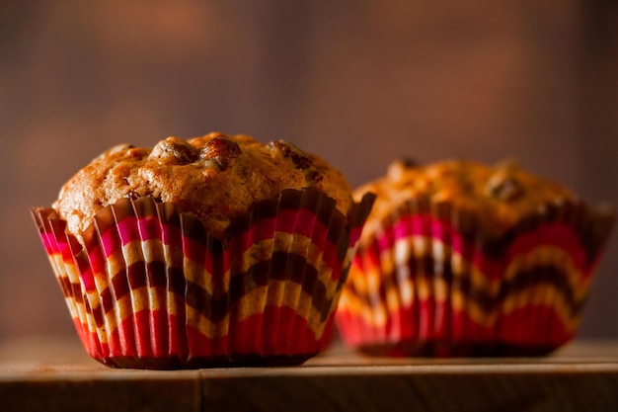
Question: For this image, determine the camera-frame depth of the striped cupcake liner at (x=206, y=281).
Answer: approximately 25.2 centimeters

